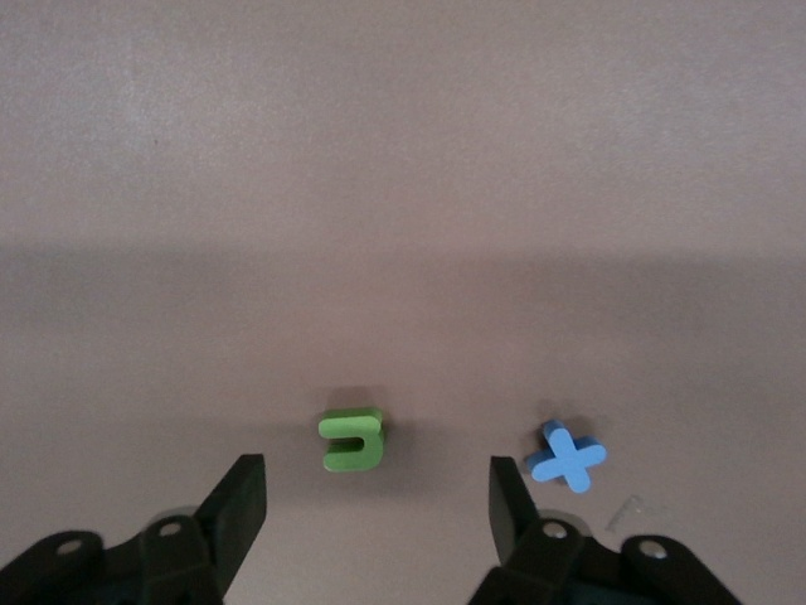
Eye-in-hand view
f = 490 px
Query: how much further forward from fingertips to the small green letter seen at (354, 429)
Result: About 2.3 cm along the axis.
